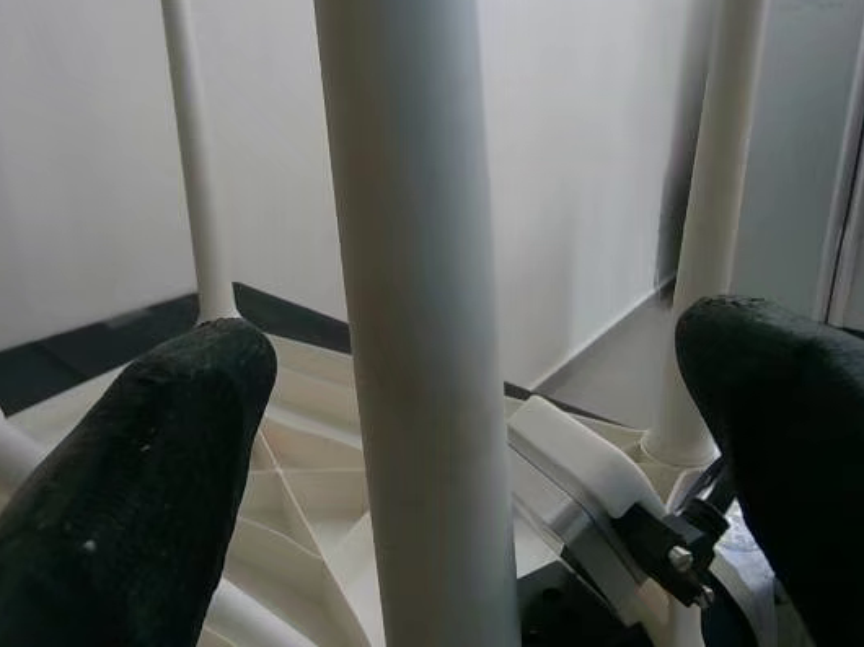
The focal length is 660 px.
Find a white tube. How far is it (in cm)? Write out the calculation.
Location: (452, 512)
Edge pixels: (342, 260), (492, 250)
Apparent size = sqrt((492 - 342)^2 + (260 - 250)^2) = 150 px
Physical size ≈ 2.3 cm
Distance = focal length * physical size / apparent size = 660 * 2.3 / 150 = 10.1 cm
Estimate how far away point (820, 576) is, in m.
0.070
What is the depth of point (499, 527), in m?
0.103
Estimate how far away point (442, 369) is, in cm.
9.7
